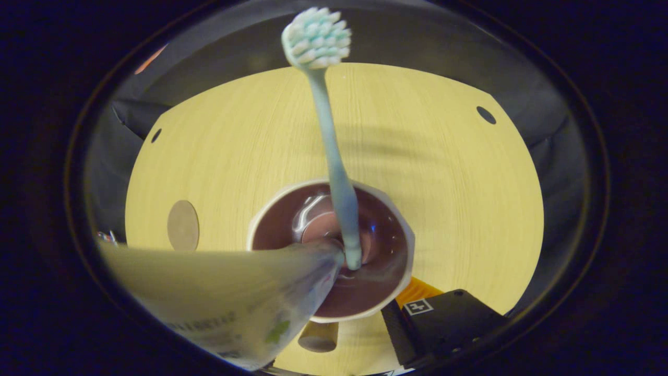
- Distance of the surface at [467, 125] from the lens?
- 18.0cm
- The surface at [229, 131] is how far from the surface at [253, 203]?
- 13.5cm
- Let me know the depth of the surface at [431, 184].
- 16.4cm
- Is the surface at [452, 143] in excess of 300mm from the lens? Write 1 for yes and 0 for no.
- 0
